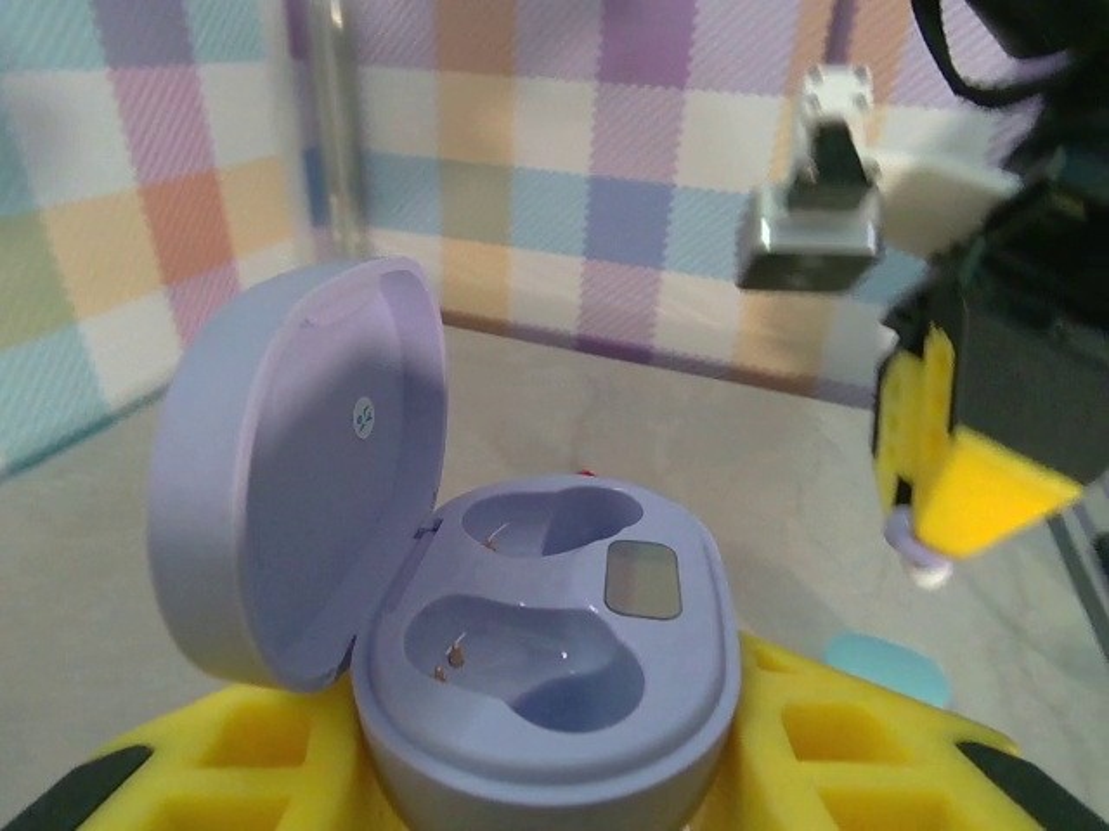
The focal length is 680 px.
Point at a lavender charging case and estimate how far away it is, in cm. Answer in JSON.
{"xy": [532, 639], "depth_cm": 7.4}
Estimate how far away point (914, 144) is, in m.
0.59
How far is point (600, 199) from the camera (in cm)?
71.3
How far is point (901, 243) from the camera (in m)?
0.23
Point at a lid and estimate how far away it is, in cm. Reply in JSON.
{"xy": [302, 437], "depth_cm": 7.2}
